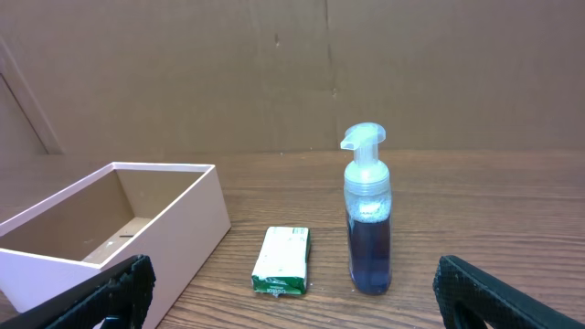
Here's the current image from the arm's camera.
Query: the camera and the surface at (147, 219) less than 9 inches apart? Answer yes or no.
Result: no
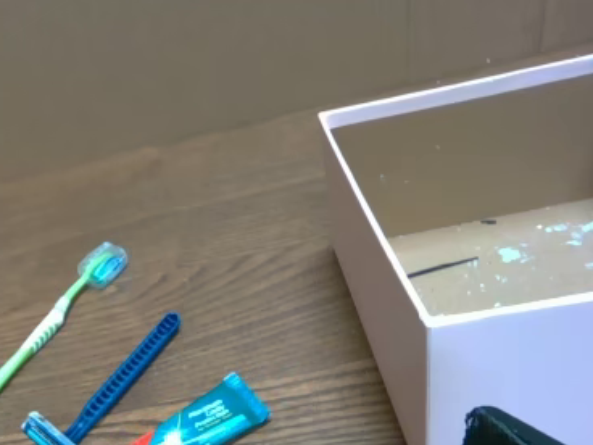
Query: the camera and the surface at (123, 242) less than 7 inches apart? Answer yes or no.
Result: no
